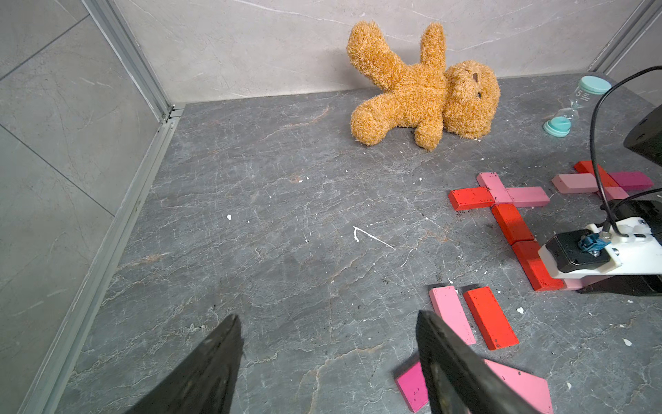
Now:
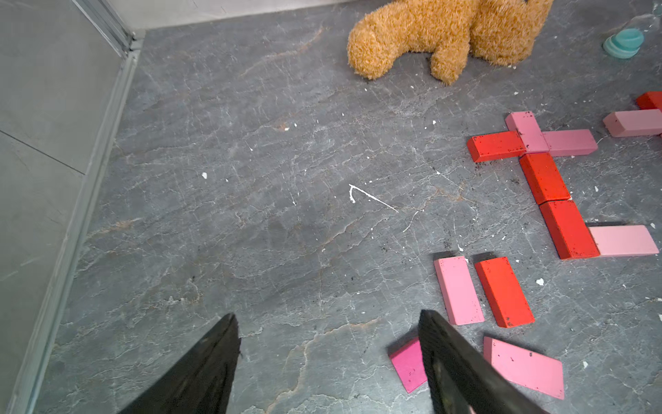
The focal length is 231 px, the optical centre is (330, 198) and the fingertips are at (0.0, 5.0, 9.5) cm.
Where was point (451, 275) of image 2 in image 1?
[444, 302]
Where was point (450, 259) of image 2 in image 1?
[442, 288]
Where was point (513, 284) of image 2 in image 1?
[498, 311]
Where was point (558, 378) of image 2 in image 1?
[545, 396]
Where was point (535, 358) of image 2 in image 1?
[523, 376]
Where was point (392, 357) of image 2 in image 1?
[397, 379]
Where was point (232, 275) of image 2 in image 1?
[250, 304]
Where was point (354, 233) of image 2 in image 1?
[359, 267]
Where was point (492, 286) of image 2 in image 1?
[480, 312]
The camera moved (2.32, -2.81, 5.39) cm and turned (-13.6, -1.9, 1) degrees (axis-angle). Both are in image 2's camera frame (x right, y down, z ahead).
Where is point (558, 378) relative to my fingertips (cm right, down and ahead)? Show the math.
Match in image 1: (545, 396)
Lens distortion: small
Corrected for the turn = (545, 396) rotated by (13.6, 1.9, -1) degrees = (528, 317)
Parallax in y = 317 - 378 = -61 px
Pixels from centre = 317 - 198 = 119 px
Depth = (focal length * move down - pixels from centre * move ahead) / parallax = (231 * (-2.81) - 119 * 5.39) / (-61) = (-649.11 - 641.41) / (-61) = -1290.52 / (-61) = 21.2 cm
Right of the camera ≈ 21.0 cm
Down from the camera ≈ 15.6 cm
Offset = (right, down, depth) - fingertips = (21.0, 15.6, 21.2) - (0.0, 5.0, 9.5) = (21.0, 10.6, 11.7) cm
Between the fingers? no
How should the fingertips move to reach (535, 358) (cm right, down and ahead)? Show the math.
Match in image 1: (523, 376)
Lens distortion: small
Corrected for the turn = (523, 376) rotated by (13.6, 1.9, -1) degrees = (511, 301)
Parallax in y = 301 - 358 = -57 px
Pixels from centre = 301 - 198 = 103 px
Depth = (focal length * move down - pixels from centre * move ahead) / parallax = (231 * (-2.81) - 103 * 5.39) / (-57) = (-649.11 - 555.17) / (-57) = -1204.28 / (-57) = 21.1 cm
Right of the camera ≈ 18.8 cm
Down from the camera ≈ 13.8 cm
Offset = (right, down, depth) - fingertips = (18.8, 13.8, 21.1) - (0.0, 5.0, 9.5) = (18.8, 8.8, 11.6) cm
Between the fingers? no
